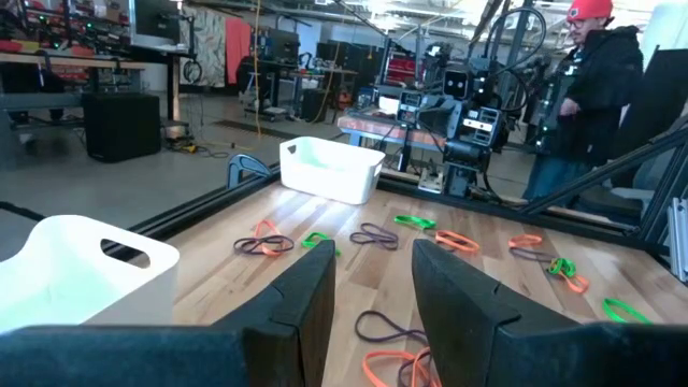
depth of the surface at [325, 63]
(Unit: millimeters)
about 4573mm
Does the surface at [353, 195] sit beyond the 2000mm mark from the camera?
no
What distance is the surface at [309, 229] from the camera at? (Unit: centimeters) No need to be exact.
about 54cm
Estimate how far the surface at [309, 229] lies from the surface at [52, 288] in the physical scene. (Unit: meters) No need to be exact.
about 0.31m
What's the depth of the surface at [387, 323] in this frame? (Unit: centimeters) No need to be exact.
about 36cm
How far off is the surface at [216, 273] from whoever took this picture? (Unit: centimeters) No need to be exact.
about 40cm
